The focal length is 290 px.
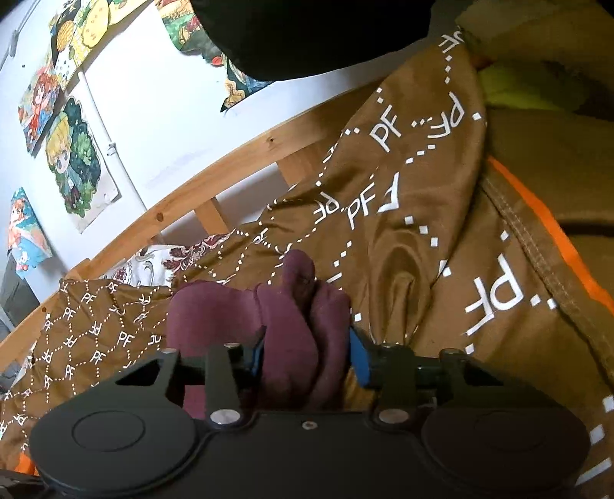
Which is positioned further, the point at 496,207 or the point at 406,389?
the point at 496,207

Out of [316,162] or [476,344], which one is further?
[316,162]

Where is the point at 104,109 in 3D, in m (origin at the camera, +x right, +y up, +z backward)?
(-0.511, 0.385, -0.495)

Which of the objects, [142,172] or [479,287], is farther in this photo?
[142,172]

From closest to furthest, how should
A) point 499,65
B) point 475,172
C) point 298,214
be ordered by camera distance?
point 475,172, point 499,65, point 298,214

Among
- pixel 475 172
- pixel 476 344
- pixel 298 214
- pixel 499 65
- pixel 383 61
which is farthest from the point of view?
pixel 383 61

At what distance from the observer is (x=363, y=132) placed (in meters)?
0.227

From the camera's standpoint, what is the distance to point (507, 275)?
11.0 cm

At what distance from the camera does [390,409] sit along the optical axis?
0.188ft

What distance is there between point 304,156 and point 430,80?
30.8 centimetres

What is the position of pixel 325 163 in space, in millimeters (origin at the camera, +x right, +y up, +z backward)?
(15, 97, -264)

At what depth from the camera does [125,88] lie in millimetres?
469

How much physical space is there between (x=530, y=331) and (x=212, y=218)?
0.529 m

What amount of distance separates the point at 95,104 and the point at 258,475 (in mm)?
831

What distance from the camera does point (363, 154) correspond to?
0.234 m

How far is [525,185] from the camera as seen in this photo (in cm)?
11.6

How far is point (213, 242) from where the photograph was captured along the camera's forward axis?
516 millimetres

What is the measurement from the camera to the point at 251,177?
494 millimetres

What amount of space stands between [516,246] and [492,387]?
81 mm

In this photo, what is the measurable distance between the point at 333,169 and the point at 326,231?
58mm

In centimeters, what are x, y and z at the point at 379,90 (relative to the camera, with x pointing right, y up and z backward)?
(5.7, 14.5, -20.2)

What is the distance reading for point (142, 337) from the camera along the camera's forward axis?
387 mm

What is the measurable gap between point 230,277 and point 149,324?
17.3cm
